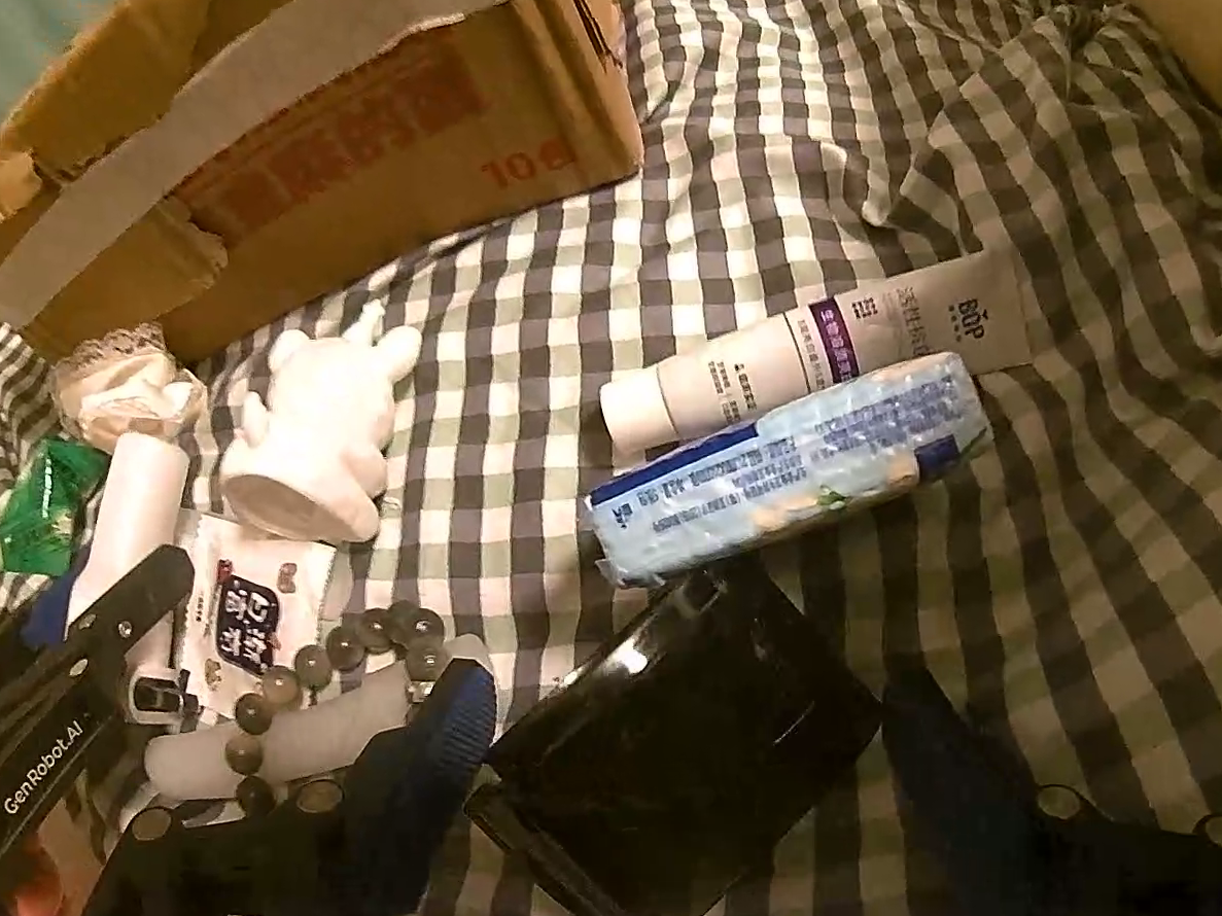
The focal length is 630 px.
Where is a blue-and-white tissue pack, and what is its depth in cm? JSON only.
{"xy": [795, 470], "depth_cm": 10.7}
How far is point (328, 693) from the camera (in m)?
0.145
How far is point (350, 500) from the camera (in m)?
0.147
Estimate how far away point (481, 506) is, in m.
0.163
